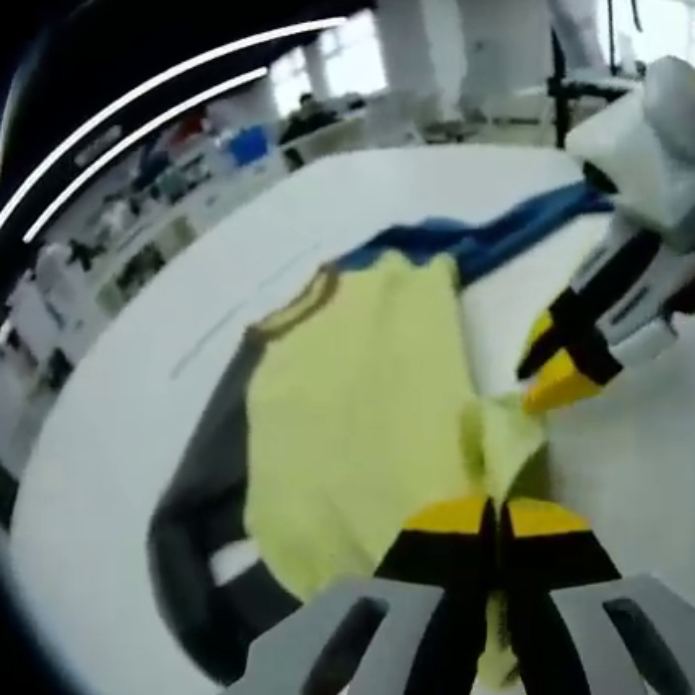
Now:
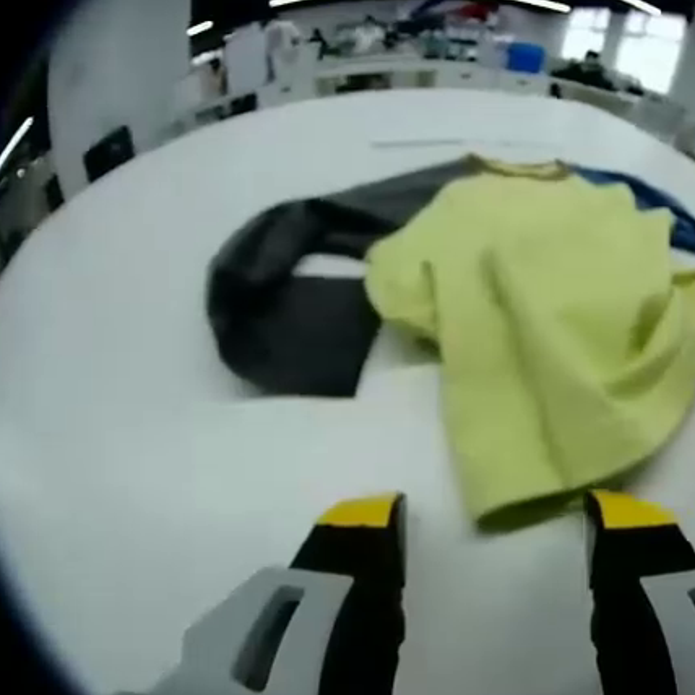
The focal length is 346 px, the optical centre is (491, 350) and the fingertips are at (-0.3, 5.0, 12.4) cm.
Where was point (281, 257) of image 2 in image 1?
[198, 581]
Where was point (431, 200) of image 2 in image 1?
[248, 419]
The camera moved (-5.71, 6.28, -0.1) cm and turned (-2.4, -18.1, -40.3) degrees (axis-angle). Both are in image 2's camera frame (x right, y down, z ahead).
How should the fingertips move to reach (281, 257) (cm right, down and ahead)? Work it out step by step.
Same point in image 1: (198, 581)
Lens distortion: too large to triangulate
Estimated depth ≈ 19.4 cm
Right of the camera ≈ -14.0 cm
Down from the camera ≈ -6.2 cm
Offset = (right, down, depth) - fingertips = (-14.0, -6.2, 19.4) - (-0.3, 5.0, 12.4) = (-13.7, -11.2, 7.0) cm
Between the fingers? no
